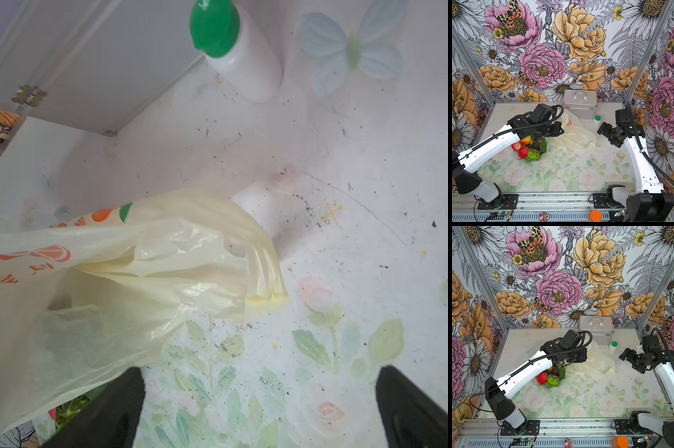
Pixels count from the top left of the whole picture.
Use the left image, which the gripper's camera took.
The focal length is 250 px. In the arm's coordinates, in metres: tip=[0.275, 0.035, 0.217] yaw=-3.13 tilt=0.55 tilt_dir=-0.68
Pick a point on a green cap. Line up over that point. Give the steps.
Green cap: pixel (214, 26)
Where the gripper would land: (336, 261)
Error right in the image ≈ -0.084 m
Error up in the image ≈ 0.191 m
Image right, in the arm's axes = (cos(yaw), sin(yaw)) = (cos(-3.13), sin(-3.13)) = (-1.000, -0.012)
Image up, in the arm's axes = (-sin(yaw), cos(yaw)) = (0.012, -1.000)
Move = error right * image right + error up * image up = -0.084 * (-1.000, -0.012) + 0.191 * (0.012, -1.000) = (0.086, -0.190) m
New position = tip + move = (0.275, 0.035) + (0.086, -0.190) = (0.361, -0.155) m
Length of the move = sqrt(0.086^2 + (-0.190)^2) = 0.209 m
Lined up before the move (within 0.02 m)? 0.209 >= 0.02, so no
